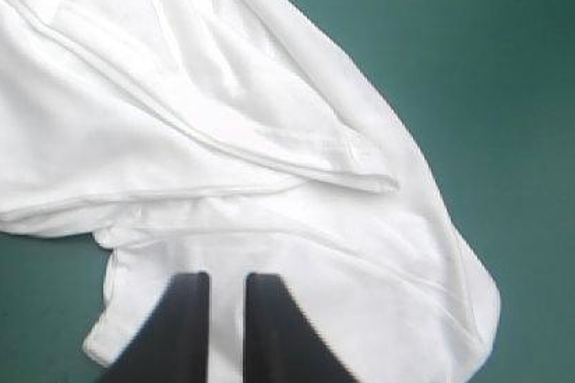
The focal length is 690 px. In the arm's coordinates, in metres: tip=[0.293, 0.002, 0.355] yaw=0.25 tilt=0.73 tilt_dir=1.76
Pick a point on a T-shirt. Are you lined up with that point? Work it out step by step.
T-shirt: pixel (165, 90)
Where the gripper would land if it went straight down: (190, 378)
Gap right in the image ~ -0.021 m
Gap up in the image ~ 0.162 m
Image right, in the arm's axes = (cos(yaw), sin(yaw)) = (cos(0.25), sin(0.25)) = (0.969, 0.247)
Image up, in the arm's axes = (-sin(yaw), cos(yaw)) = (-0.247, 0.969)
Move = gap right * image right + gap up * image up = -0.021 * (0.969, 0.247) + 0.162 * (-0.247, 0.969) = (-0.060, 0.152) m
New position = tip + move = (0.293, 0.002) + (-0.060, 0.152) = (0.233, 0.154) m
Length of the move = sqrt((-0.060)**2 + 0.152**2) = 0.163 m
Lined up (within 0.02 m)? 0.163 >= 0.02, so no
